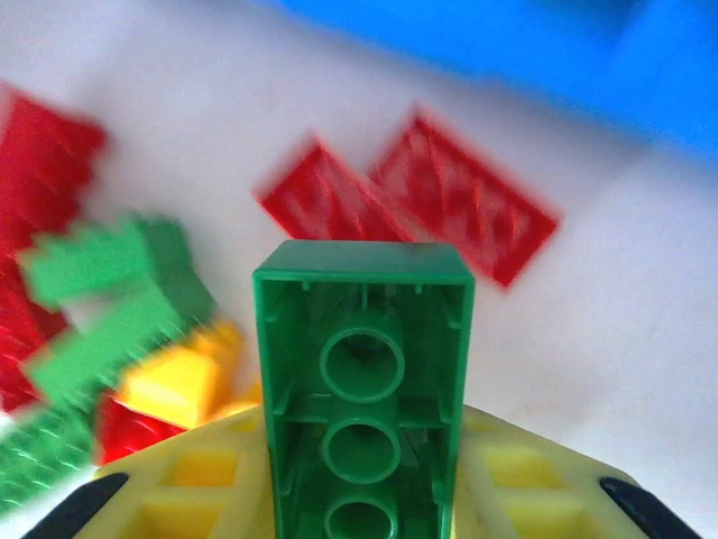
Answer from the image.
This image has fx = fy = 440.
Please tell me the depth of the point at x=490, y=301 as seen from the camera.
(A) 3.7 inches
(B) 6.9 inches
(B)
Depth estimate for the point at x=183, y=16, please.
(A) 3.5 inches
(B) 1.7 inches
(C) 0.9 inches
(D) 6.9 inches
(D)
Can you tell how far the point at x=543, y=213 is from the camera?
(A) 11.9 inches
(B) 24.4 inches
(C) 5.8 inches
(C)
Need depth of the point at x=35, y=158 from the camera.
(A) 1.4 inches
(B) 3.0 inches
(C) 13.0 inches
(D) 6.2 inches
(D)
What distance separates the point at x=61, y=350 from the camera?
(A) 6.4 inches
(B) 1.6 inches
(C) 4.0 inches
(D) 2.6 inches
(A)
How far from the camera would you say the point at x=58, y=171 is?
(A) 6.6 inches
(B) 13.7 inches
(A)
